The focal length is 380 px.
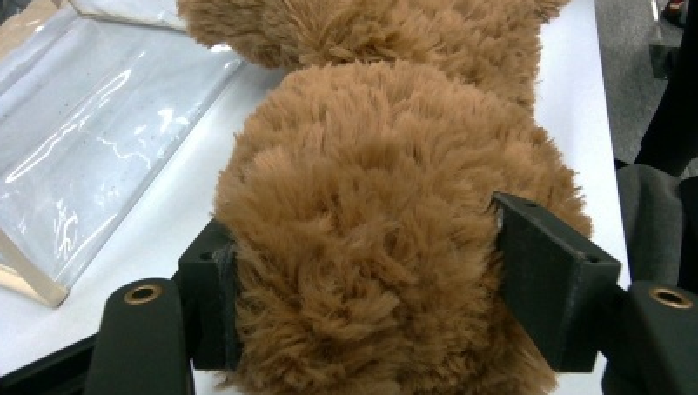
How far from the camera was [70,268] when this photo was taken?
0.220 metres

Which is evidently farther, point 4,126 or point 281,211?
point 4,126

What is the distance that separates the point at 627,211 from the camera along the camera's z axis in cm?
33.6

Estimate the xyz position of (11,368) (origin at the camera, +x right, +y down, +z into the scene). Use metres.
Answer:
(-0.175, 0.089, 0.193)

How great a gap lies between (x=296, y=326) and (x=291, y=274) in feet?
0.035

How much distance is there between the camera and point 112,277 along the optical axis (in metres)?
0.216

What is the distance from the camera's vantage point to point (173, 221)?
0.766 ft

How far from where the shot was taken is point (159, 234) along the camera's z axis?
9.04 inches

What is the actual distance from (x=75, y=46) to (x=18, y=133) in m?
0.105

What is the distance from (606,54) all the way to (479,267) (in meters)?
1.495

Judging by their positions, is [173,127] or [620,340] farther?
[173,127]

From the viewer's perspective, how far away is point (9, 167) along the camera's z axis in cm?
26.4

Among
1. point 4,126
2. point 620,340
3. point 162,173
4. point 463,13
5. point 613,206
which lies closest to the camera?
point 620,340

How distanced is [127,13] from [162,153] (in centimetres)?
18.7

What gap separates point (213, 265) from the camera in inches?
2.83

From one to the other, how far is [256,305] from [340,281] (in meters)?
0.018

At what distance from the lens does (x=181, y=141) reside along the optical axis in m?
0.268

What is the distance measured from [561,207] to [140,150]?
266mm

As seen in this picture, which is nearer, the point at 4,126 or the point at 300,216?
the point at 300,216

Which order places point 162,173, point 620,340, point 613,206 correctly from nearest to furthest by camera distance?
point 620,340 < point 613,206 < point 162,173

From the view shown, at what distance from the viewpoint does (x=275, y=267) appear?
3.12 inches

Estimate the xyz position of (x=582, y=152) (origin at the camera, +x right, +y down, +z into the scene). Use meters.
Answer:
(0.151, -0.029, 0.244)

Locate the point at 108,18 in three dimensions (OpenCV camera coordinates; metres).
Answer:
(-0.231, -0.172, 0.353)
